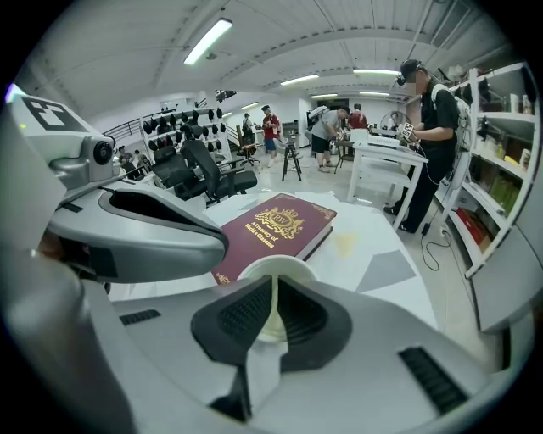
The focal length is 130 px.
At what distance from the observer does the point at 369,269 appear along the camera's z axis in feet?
0.53

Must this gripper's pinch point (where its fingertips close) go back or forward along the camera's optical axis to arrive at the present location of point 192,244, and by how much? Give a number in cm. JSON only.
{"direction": "back", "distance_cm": 4.7}

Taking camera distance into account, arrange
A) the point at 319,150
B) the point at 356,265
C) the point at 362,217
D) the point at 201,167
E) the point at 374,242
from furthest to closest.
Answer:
1. the point at 319,150
2. the point at 201,167
3. the point at 362,217
4. the point at 374,242
5. the point at 356,265

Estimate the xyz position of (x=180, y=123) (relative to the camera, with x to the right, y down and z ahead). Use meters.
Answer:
(-2.184, -2.025, 2.111)

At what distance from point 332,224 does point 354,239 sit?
0.189ft

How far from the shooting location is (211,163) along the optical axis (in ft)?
4.37

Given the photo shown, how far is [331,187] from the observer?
2010mm

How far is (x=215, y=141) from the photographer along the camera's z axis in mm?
2904

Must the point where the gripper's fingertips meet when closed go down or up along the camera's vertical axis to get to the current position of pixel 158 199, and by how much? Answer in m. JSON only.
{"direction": "up", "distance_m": 0.063}

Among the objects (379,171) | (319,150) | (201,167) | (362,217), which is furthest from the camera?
(319,150)

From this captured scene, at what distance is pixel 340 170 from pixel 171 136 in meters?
3.77

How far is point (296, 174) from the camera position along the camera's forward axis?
266.4 centimetres

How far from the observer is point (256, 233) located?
0.20 meters

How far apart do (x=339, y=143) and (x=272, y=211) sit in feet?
8.38

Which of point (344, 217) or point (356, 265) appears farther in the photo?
point (344, 217)

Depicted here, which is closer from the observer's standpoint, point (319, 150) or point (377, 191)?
point (377, 191)

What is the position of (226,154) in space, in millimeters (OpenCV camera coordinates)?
(-1456, -1665, 3318)

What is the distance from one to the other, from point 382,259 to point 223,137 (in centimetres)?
395.7

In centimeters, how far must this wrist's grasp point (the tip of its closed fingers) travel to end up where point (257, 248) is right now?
7.3

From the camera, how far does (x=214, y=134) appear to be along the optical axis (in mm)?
2818

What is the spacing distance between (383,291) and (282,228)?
0.18 m

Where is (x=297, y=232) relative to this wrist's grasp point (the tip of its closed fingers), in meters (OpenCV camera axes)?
(0.037, -0.023, 0.083)

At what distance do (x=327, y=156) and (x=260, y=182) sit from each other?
69.07 inches

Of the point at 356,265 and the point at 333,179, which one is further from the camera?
the point at 333,179

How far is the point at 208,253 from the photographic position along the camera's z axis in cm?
6.7

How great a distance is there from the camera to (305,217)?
215 mm

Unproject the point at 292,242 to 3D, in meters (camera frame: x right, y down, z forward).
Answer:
(0.021, 0.041, 0.176)
